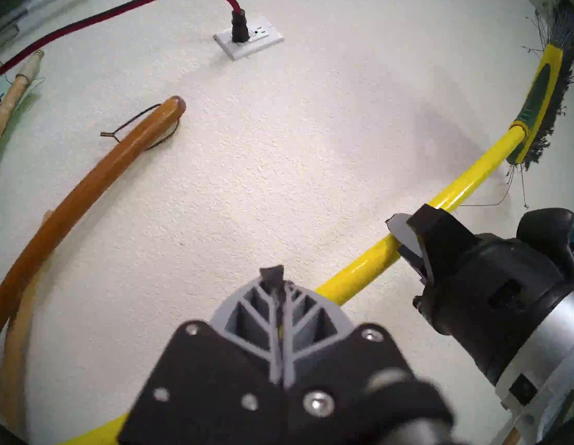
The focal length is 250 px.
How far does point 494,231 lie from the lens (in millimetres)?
476

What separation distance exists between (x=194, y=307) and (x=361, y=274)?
0.758 ft

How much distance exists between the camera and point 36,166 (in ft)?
0.981

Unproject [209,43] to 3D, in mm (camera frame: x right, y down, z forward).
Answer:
(-133, -308, 392)

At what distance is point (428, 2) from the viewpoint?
0.573m

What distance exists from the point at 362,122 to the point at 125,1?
511mm

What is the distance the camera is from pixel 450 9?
0.596 metres

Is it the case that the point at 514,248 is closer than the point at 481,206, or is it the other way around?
the point at 514,248

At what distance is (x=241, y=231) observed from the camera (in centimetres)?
35.8

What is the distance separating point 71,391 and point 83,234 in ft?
0.722

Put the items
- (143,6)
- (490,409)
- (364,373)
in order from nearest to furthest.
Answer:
(364,373) → (143,6) → (490,409)

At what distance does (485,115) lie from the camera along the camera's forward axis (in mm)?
531

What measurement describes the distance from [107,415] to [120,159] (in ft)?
1.130

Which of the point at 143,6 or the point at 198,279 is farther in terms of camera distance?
the point at 143,6

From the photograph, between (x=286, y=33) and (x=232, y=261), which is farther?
(x=286, y=33)

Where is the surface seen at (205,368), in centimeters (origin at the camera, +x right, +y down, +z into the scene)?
(-2.2, 3.9, 6.4)

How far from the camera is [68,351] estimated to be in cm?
27.8

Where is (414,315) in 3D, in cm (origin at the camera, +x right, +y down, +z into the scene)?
(21.1, 15.3, 40.3)

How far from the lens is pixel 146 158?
34.1 cm

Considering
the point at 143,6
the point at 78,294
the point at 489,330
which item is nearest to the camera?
the point at 489,330

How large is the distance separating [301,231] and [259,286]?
270 millimetres

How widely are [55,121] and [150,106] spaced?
15.5 centimetres

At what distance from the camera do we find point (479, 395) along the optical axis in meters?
0.414
